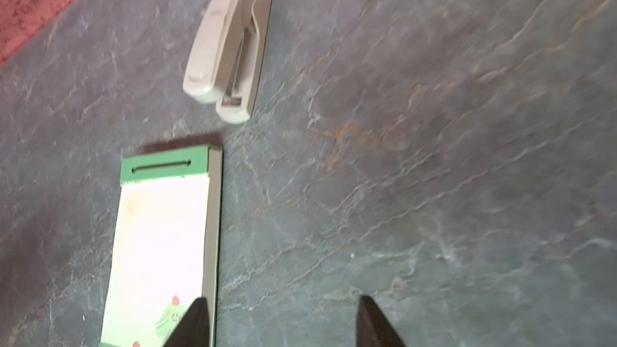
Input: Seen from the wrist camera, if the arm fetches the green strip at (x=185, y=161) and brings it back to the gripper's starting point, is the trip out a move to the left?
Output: Yes.
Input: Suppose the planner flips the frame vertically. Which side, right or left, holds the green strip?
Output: Left.
